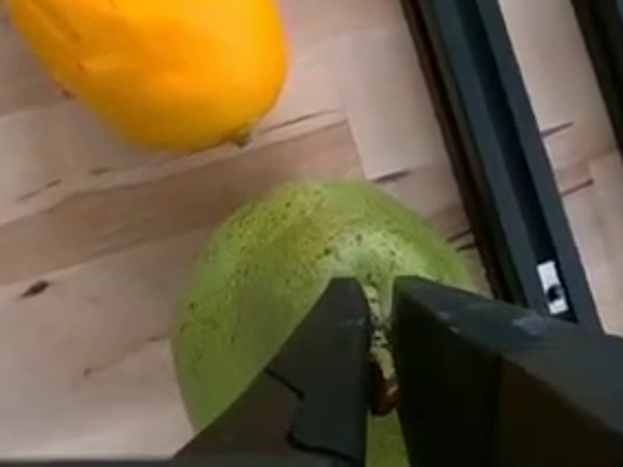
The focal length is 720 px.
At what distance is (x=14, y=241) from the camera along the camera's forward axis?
0.189 metres

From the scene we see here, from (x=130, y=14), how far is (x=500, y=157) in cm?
10.7

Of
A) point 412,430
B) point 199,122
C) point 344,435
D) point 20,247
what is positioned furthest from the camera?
point 20,247

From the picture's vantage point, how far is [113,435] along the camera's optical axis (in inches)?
7.54

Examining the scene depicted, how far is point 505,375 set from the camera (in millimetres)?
65

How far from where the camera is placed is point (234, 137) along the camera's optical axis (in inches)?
6.87

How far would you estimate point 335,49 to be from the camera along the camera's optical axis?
0.670 ft

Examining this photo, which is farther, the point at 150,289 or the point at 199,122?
the point at 150,289

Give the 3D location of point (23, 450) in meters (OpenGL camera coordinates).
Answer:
(-0.075, -0.056, -0.188)

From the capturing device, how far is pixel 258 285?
0.137m

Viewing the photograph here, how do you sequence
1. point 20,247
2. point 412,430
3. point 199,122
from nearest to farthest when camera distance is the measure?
point 412,430
point 199,122
point 20,247

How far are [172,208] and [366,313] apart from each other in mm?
116

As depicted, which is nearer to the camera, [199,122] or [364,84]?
[199,122]

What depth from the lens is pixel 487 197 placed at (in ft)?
0.655

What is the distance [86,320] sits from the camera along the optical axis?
0.629 feet

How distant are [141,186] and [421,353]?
12.8 cm

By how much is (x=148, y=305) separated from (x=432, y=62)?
0.105 meters

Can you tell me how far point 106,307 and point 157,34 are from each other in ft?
0.256

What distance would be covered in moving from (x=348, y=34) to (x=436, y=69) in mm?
28

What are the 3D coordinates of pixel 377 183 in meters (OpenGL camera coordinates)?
(0.019, 0.014, -0.205)

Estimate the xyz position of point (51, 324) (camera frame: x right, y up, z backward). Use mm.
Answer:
(-69, -24, -190)

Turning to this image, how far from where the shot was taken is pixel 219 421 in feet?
0.208
